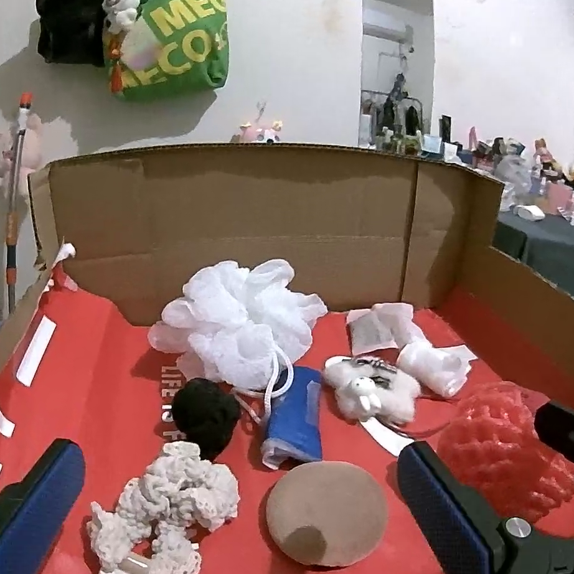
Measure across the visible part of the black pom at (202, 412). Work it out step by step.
Real size ≈ 3.5 cm
Endpoints: (180, 389), (229, 439)
Apparent size = sqrt((229 - 180)^2 + (439 - 389)^2) = 70 px
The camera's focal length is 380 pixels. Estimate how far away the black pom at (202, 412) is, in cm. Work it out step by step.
Distance from the camera = focal length * real size / apparent size = 380 * 3.5 / 70 = 19.0 cm
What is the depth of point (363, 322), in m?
0.285
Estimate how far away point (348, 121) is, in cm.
106.1
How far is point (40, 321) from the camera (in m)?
0.210
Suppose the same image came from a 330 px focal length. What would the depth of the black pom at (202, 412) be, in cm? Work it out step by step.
Distance from the camera = focal length * real size / apparent size = 330 * 3.5 / 70 = 16.5 cm
